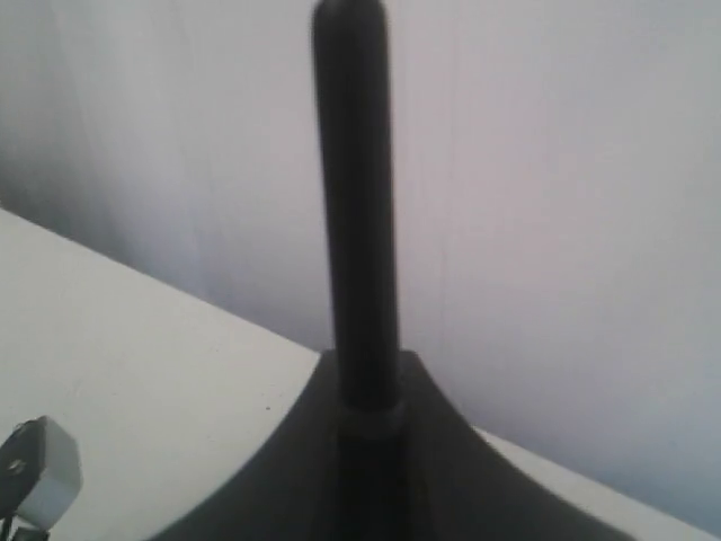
How much more remote from the camera is the spot at pixel column 263, row 219 than the spot at pixel column 285, row 450 in inches? Spell it out.
Answer:
twenty-two inches
Looking at this photo, is the spot at pixel column 215, row 149 farther from the camera than the spot at pixel column 498, row 163? Write 1 for yes and 0 for no.
Answer:
1
Checking: how far is the spot at pixel column 139, row 282 from my camera right now in inches? Spell it out.
Answer:
twenty-five inches
Which is at less depth: the spot at pixel column 481, row 149 or the spot at pixel column 367, row 187?
Answer:
the spot at pixel column 367, row 187
